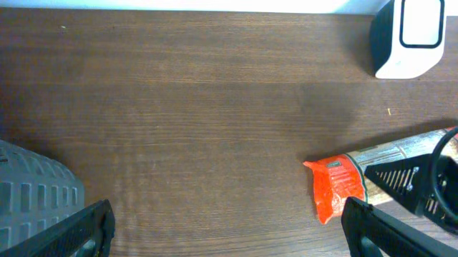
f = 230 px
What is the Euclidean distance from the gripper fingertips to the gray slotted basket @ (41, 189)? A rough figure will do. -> I'd put it at 23 cm.
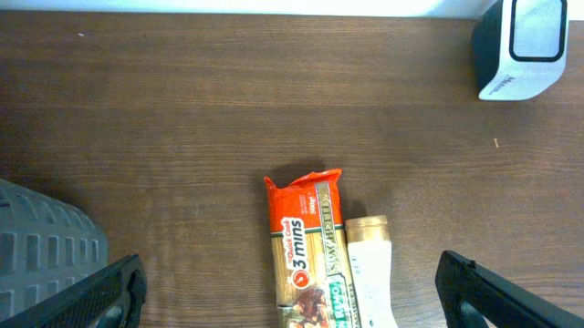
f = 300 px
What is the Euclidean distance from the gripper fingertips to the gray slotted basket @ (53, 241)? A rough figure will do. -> I'd put it at 23 cm.
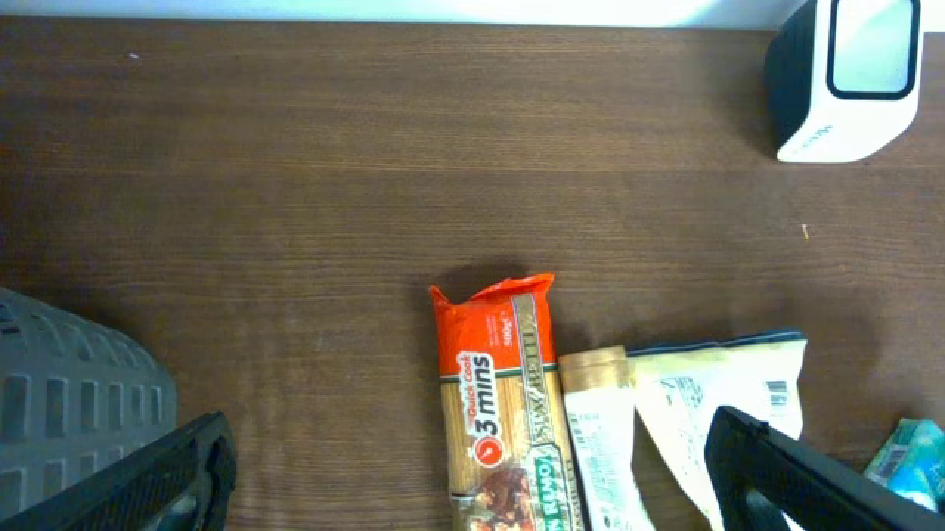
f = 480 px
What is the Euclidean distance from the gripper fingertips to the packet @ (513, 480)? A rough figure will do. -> I'd put it at 24 cm.
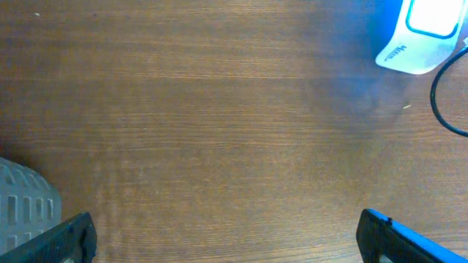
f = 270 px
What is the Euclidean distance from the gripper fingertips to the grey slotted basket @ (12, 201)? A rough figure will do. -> I'd put it at 23 cm.
